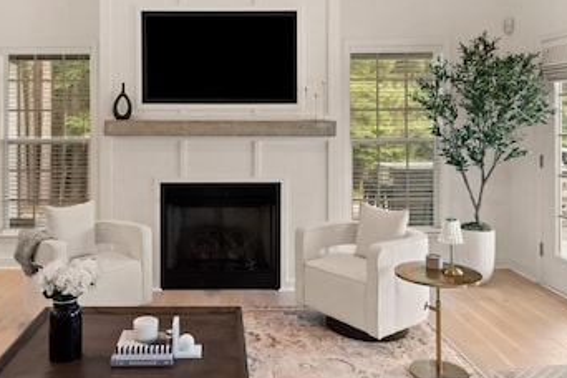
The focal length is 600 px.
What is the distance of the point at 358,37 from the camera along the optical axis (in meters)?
5.56

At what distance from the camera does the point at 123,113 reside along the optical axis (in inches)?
180

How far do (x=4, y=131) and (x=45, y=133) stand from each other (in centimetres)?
38

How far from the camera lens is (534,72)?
5182mm

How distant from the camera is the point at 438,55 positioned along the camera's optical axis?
5.65 m

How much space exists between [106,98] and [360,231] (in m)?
2.17

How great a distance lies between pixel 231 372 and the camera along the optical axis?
238 cm

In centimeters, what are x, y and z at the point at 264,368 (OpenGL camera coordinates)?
(-11, -97, -339)

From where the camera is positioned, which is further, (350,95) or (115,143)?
(350,95)

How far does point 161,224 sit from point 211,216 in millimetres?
406

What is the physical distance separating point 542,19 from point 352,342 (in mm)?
3134

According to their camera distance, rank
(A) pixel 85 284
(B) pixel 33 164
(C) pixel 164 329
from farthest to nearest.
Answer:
(B) pixel 33 164 > (C) pixel 164 329 > (A) pixel 85 284

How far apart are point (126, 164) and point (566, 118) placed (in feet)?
11.4

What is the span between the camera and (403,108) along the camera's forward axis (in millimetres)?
5710

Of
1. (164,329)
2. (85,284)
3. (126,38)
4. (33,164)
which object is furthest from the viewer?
(33,164)

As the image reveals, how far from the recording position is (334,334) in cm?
397

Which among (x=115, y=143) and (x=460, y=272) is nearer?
(x=460, y=272)

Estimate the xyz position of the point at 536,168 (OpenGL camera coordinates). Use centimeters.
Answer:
(212, 19, -538)

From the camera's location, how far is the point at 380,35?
5.57 meters

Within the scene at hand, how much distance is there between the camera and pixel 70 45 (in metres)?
5.26

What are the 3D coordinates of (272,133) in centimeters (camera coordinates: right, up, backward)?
(-9, 43, -462)

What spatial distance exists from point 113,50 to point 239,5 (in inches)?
41.6

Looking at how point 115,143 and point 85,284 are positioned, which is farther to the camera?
point 115,143
